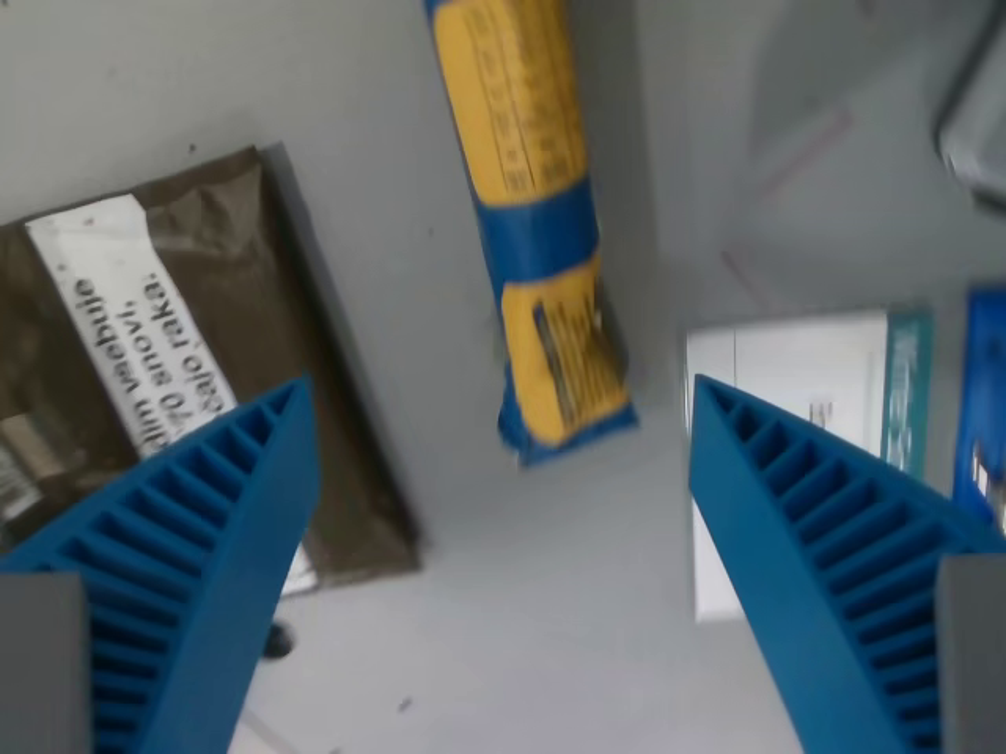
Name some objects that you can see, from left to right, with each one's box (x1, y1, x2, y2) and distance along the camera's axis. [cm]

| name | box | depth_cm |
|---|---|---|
| small black round object | [263, 622, 296, 660] | 34.2 |
| yellow and blue tube | [424, 0, 637, 465] | 23.1 |

